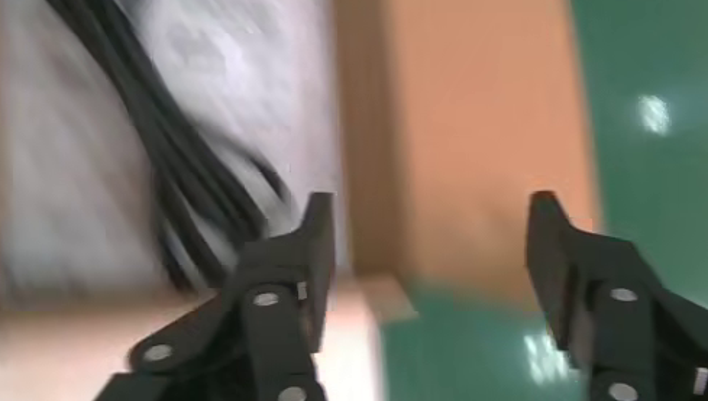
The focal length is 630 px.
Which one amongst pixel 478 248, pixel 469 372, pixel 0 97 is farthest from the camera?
pixel 469 372

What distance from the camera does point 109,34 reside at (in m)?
0.291

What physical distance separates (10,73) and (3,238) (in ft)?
0.229

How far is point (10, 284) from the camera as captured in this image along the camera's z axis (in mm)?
264

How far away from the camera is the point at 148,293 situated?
29.3 cm

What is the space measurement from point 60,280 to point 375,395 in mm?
176

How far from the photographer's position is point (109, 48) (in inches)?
11.46

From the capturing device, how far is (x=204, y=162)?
0.303 metres

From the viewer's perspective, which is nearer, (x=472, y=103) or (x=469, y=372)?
(x=472, y=103)

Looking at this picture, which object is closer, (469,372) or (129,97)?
(129,97)

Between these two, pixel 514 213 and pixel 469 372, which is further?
pixel 469 372

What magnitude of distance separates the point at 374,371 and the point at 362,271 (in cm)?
6.5

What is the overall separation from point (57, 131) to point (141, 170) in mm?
38

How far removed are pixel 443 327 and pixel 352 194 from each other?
112 mm

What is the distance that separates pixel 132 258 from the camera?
29.1cm

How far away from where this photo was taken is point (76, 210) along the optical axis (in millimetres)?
281

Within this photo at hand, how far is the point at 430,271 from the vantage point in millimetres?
303

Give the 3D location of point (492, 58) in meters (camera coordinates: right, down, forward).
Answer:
(0.080, -0.081, 0.357)

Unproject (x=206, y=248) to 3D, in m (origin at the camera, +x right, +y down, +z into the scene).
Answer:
(-0.068, 0.022, 0.300)

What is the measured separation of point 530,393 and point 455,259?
0.585 feet

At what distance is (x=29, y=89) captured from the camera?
0.915 ft

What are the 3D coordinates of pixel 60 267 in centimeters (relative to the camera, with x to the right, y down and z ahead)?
(-12.3, 2.8, 27.4)

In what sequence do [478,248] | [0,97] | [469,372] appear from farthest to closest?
[469,372] → [478,248] → [0,97]
